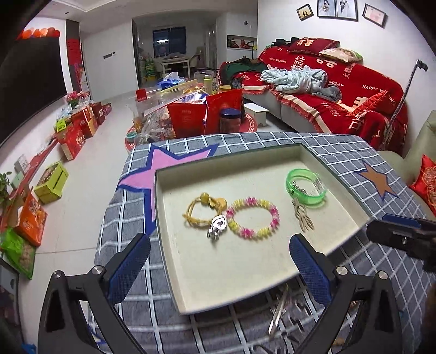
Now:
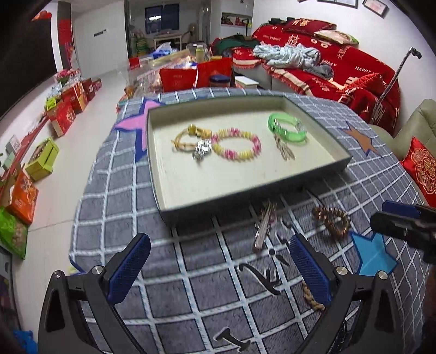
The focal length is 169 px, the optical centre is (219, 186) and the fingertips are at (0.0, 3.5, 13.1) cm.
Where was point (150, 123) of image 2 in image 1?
[159, 186]
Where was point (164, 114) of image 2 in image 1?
[173, 175]
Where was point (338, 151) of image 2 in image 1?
[359, 213]
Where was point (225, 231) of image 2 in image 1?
[241, 318]
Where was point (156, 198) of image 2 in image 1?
[172, 290]
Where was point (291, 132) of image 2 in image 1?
[311, 194]
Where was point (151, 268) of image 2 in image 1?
[172, 349]
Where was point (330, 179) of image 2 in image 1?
[347, 243]
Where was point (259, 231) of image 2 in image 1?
[274, 318]
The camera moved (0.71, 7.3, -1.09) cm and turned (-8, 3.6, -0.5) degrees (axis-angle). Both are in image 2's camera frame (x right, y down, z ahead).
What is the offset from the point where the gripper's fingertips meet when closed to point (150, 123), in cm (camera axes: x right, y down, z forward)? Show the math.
In image 1: (159, 186)
Lens distortion: too large to triangulate
Depth ≈ 25.6 cm
Right of the camera ≈ -11.8 cm
Down from the camera ≈ -10.8 cm
From the fingertips = (right, down, depth) - fingertips = (-11.8, -10.8, 25.6) - (0.0, 3.5, 13.1) = (-11.8, -14.3, 12.5) cm
Is that point where the fingertips would close? no
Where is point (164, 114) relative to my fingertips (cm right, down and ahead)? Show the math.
In image 1: (173, 175)
Lens distortion: too large to triangulate
Depth ≈ 26.6 cm
Right of the camera ≈ -9.8 cm
Down from the camera ≈ -12.8 cm
From the fingertips = (right, down, depth) - fingertips = (-9.8, -12.8, 26.6) - (0.0, 3.5, 13.1) = (-9.8, -16.3, 13.5) cm
Is that point where the fingertips would close? no
